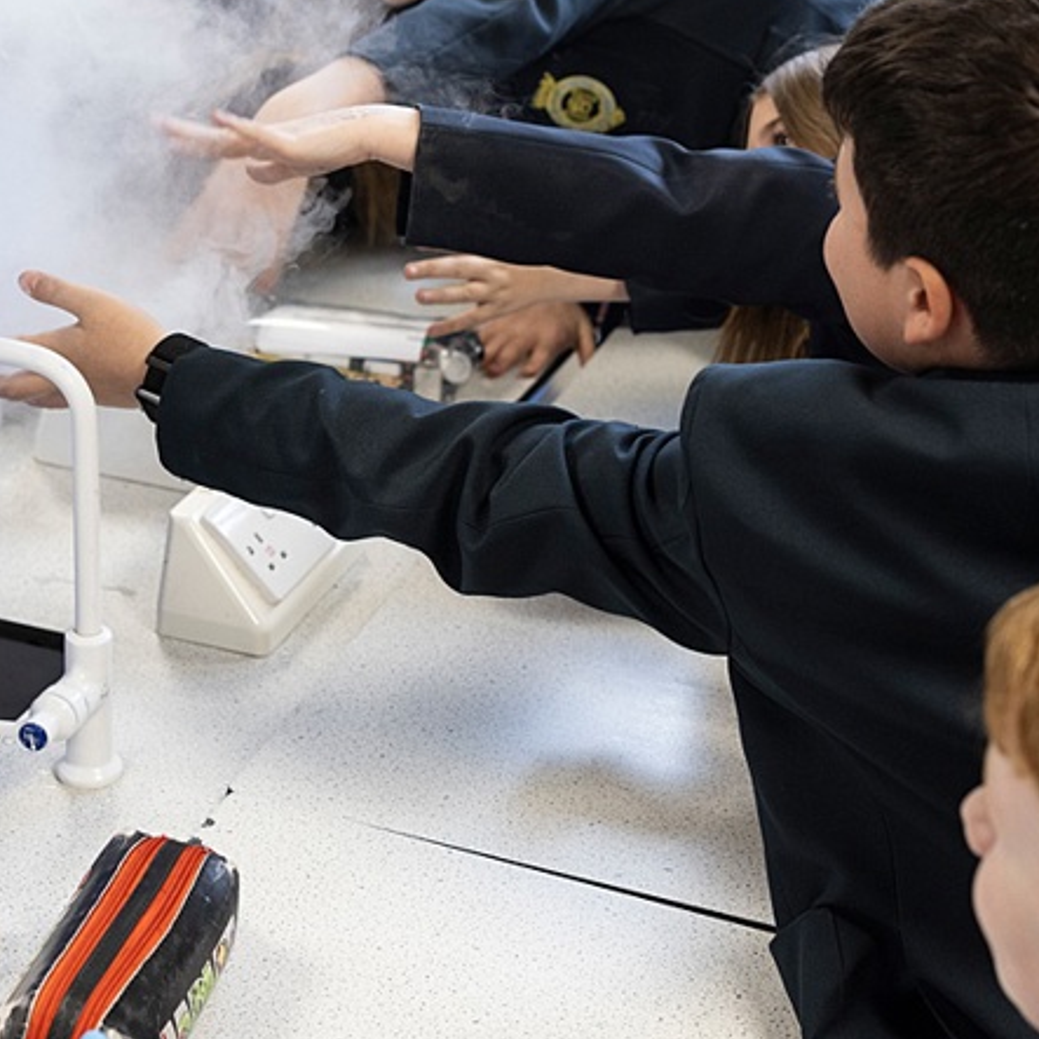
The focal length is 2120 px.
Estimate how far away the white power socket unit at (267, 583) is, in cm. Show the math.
Edges: (169, 511), (354, 554)
True size ≈ 13.6 cm
Size in pixels = √((354 - 169)² + (554 - 511)²) = 190 px
Distance = focal length × true size / size in pixels = 2120 × 13.6 / 190 = 151.7 cm
